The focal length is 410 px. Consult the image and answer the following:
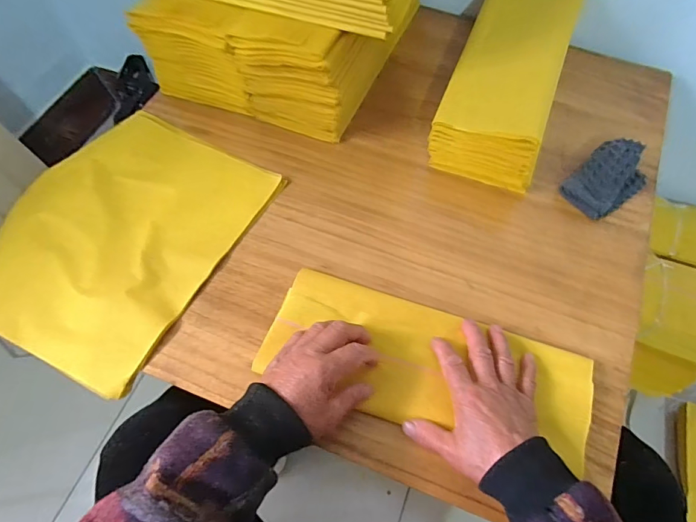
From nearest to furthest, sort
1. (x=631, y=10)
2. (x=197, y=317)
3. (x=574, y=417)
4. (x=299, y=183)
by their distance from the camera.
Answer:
(x=574, y=417), (x=197, y=317), (x=299, y=183), (x=631, y=10)

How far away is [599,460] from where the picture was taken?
349mm

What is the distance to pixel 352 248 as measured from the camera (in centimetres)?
48.4

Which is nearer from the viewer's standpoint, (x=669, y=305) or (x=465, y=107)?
(x=465, y=107)

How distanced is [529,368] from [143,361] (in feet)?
1.247

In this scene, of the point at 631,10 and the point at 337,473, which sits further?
the point at 631,10

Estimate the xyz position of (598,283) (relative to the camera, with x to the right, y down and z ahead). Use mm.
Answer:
(284, 25, 436)

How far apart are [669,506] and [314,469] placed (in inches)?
23.81

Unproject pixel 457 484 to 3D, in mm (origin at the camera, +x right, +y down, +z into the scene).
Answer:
(100, 201, 349)

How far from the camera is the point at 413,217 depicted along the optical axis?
1.635 feet

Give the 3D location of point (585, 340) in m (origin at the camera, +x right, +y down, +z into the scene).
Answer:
(0.248, 0.083, 0.398)

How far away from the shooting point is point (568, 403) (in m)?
0.365

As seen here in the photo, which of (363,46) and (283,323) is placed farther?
(363,46)

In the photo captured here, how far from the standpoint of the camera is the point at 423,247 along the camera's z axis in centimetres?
47.8

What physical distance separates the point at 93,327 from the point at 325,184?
0.293 meters

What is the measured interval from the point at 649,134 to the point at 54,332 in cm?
74.3

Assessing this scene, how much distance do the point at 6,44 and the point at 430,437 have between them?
49.35 inches

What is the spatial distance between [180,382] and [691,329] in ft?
2.478

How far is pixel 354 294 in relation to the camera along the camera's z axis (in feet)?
1.438

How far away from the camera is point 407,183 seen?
524 millimetres

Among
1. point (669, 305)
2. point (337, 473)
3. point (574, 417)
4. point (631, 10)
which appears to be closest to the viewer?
point (574, 417)

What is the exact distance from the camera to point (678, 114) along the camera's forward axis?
1.023 meters

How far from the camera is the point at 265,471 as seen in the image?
12.68 inches
